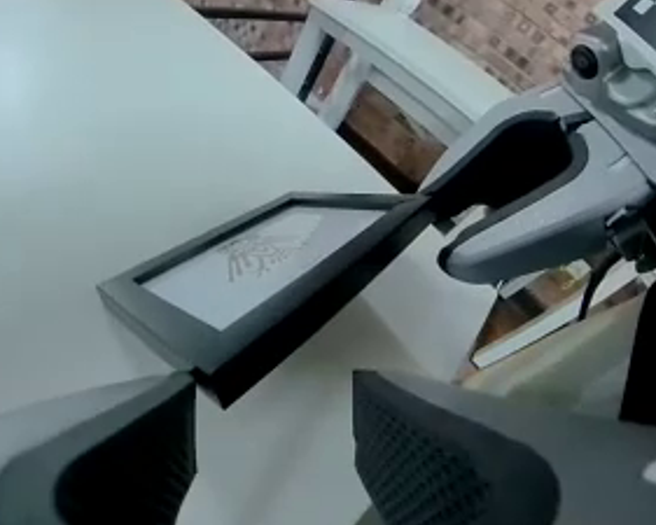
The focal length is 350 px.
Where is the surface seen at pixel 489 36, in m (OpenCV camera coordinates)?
(0.701, -0.915, 1.241)

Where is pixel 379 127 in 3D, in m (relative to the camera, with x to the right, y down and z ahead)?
(0.264, -0.661, 1.655)

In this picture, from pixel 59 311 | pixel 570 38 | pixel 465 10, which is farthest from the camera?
pixel 465 10

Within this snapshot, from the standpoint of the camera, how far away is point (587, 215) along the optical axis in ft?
0.39

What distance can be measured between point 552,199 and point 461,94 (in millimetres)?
741

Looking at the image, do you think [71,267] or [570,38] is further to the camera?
[570,38]

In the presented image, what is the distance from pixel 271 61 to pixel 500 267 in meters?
2.15

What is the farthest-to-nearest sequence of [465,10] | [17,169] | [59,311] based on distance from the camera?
1. [465,10]
2. [17,169]
3. [59,311]

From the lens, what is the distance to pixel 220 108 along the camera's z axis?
30.6 cm

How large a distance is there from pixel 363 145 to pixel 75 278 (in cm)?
172.4

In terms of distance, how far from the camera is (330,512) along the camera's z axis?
0.543 feet

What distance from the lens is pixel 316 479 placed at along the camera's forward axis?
6.77 inches

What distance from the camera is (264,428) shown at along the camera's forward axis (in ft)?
0.57

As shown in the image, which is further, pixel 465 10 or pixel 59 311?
pixel 465 10

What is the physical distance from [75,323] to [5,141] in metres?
0.15

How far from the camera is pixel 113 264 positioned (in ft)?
0.59

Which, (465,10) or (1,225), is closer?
(1,225)

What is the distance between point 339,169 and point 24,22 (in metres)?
0.38

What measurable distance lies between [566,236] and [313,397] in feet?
0.49

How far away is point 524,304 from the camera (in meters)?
1.64

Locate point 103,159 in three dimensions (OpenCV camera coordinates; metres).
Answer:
(-0.157, -0.069, 0.211)

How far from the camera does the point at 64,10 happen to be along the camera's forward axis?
28.1 centimetres

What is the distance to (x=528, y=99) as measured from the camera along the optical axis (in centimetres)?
16.8
